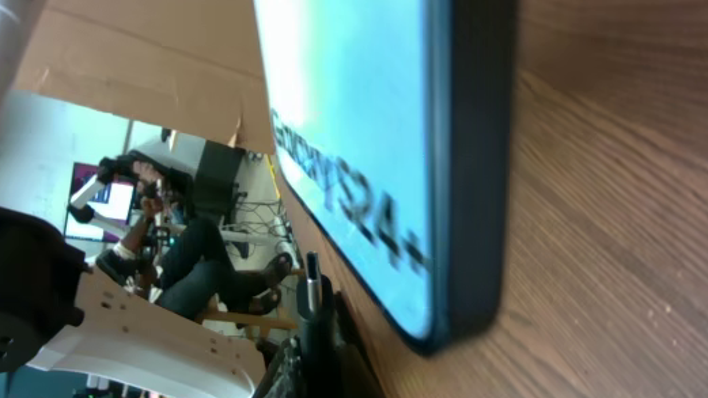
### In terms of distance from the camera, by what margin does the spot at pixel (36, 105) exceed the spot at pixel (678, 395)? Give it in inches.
106.3 inches

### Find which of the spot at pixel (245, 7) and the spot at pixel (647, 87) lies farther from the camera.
the spot at pixel (245, 7)

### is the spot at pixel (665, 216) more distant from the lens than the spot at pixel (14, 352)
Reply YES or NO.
NO

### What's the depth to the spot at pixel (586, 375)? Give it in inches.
12.5 inches

